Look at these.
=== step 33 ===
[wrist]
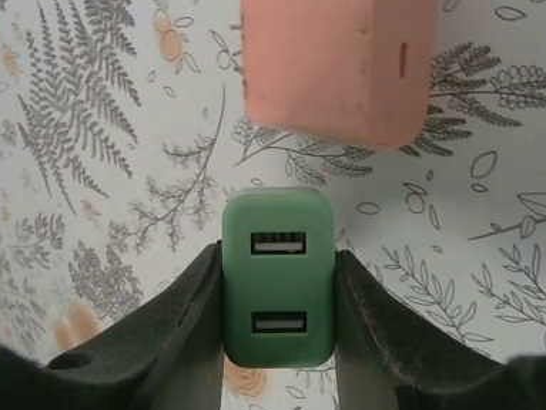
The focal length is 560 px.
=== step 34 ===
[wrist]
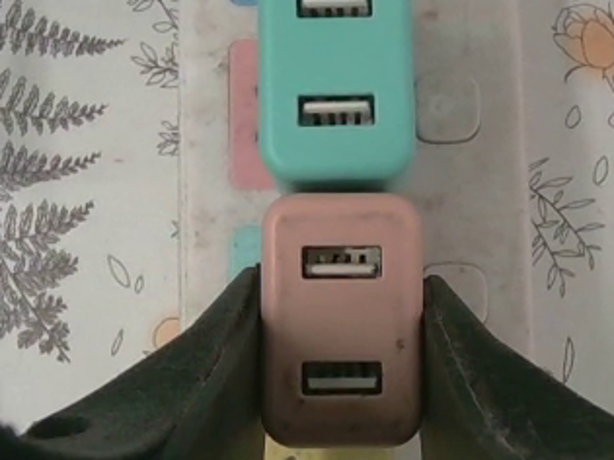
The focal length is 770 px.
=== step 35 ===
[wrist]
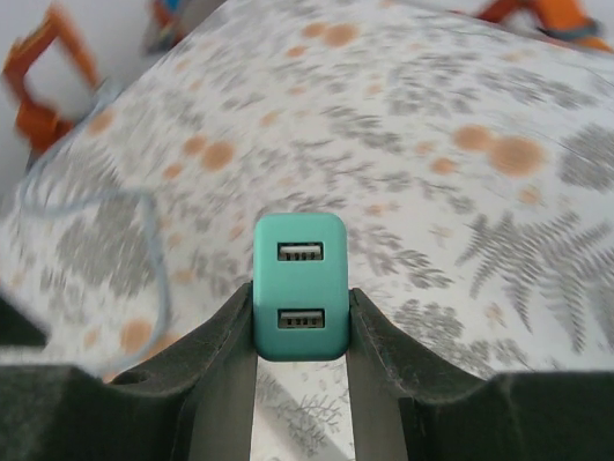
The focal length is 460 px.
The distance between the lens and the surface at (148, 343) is 15.6 in.
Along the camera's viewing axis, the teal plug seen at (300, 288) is 4.8 in out.
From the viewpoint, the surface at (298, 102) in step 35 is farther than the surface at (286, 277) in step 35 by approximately 14.7 in.
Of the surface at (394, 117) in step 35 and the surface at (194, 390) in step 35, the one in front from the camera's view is the surface at (194, 390) in step 35.
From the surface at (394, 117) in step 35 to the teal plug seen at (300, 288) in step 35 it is 13.9 in.
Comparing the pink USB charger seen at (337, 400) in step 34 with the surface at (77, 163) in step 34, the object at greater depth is the surface at (77, 163) in step 34.
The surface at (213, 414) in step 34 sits 3.2 in from the camera.
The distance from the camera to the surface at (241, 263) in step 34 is 6.4 in.
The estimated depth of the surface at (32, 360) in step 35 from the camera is 16.9 in.
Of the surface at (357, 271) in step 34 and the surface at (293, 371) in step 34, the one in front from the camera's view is the surface at (293, 371) in step 34.
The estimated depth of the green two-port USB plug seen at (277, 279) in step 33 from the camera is 5.1 in.
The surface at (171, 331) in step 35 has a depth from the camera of 15.6 in.
